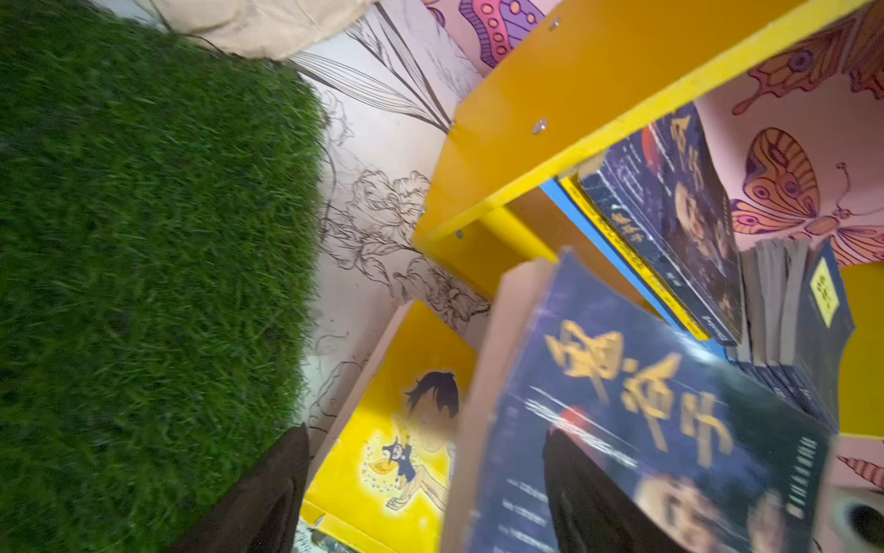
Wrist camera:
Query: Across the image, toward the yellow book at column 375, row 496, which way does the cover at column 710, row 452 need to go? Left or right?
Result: Left
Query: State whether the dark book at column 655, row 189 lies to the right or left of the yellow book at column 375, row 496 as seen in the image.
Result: Right
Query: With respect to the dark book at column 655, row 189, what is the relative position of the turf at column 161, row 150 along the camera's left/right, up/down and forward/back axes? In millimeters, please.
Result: Left: 297 mm, then up: 13 mm, then back: 29 mm
